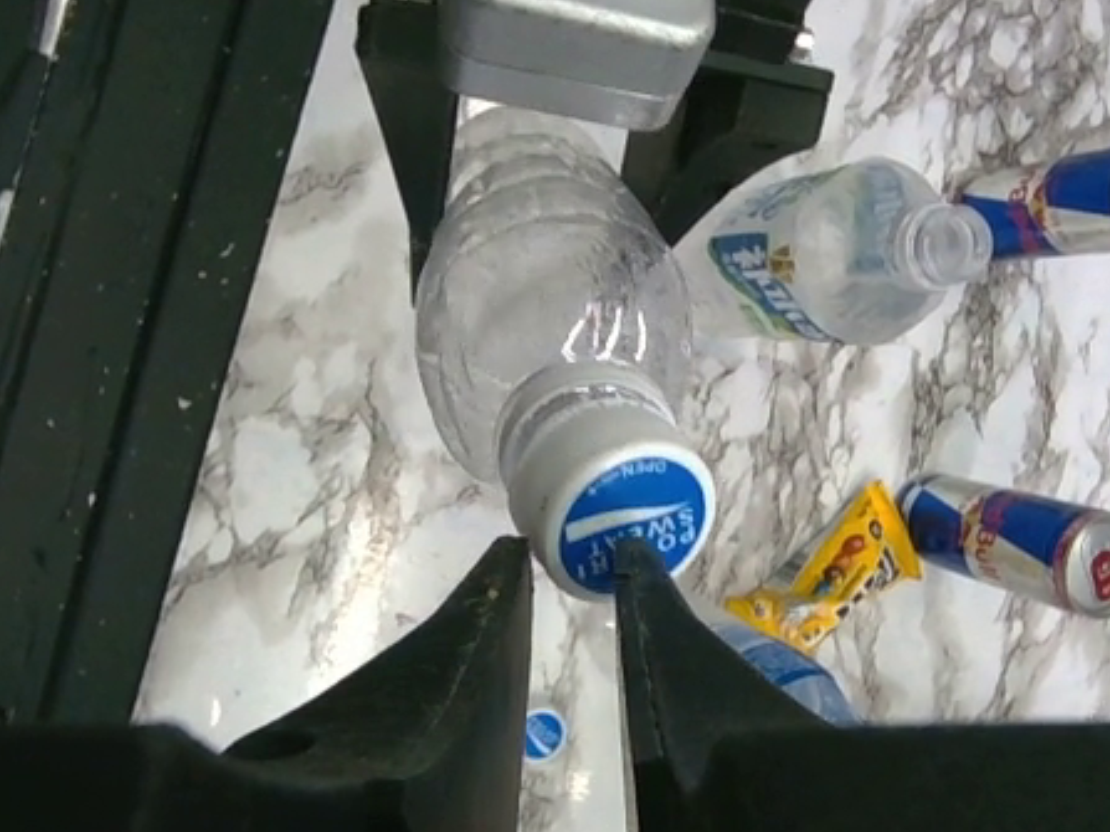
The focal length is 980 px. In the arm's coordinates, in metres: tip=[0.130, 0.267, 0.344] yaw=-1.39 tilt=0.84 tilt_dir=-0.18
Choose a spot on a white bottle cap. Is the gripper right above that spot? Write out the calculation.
White bottle cap: at (602, 473)
Where the gripper would land: (570, 555)
Gap right in the image ~ 0.004 m
Gap up in the image ~ 0.014 m
Image right, in the arm's axes = (cos(yaw), sin(yaw)) = (cos(-1.39), sin(-1.39)) = (0.180, -0.984)
Image up, in the arm's axes = (-sin(yaw), cos(yaw)) = (0.984, 0.180)
Move = gap right * image right + gap up * image up = 0.004 * (0.180, -0.984) + 0.014 * (0.984, 0.180) = (0.014, -0.001) m
Goal = tip + move = (0.130, 0.267) + (0.014, -0.001) = (0.144, 0.266) m
Distance to move = sqrt(0.014**2 + (-0.001)**2) = 0.014 m
Lined up (within 0.02 m)? 0.014 < 0.02, so yes
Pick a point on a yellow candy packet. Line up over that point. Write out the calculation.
Yellow candy packet: at (857, 557)
Where the gripper would land: (570, 555)
Gap right in the image ~ 0.269 m
Gap up in the image ~ -0.092 m
Image right, in the arm's axes = (cos(yaw), sin(yaw)) = (cos(-1.39), sin(-1.39)) = (0.180, -0.984)
Image up, in the arm's axes = (-sin(yaw), cos(yaw)) = (0.984, 0.180)
Move = gap right * image right + gap up * image up = 0.269 * (0.180, -0.984) + (-0.092) * (0.984, 0.180) = (-0.042, -0.281) m
Goal = tip + move = (0.130, 0.267) + (-0.042, -0.281) = (0.088, -0.014) m
Distance to move = sqrt((-0.042)**2 + (-0.281)**2) = 0.284 m
Lined up before the move (within 0.02 m)? 0.284 >= 0.02, so no
